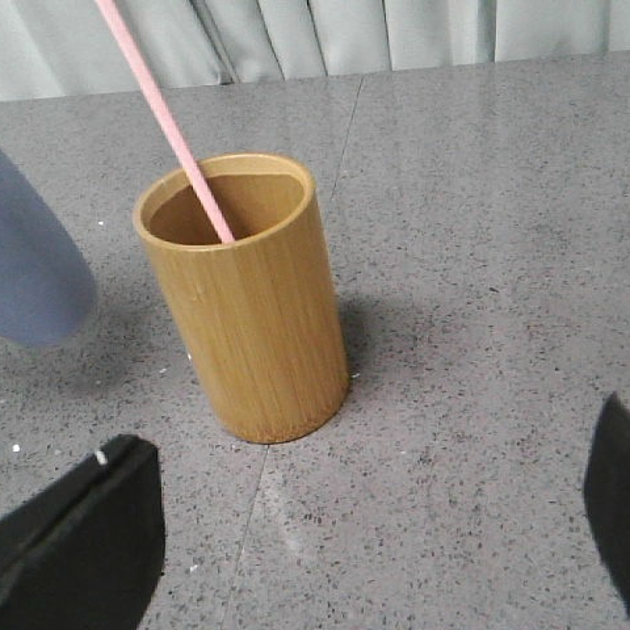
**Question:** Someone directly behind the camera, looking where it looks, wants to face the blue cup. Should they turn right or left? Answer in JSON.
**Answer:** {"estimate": "left"}

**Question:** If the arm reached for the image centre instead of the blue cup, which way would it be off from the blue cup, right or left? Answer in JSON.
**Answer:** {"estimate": "right"}

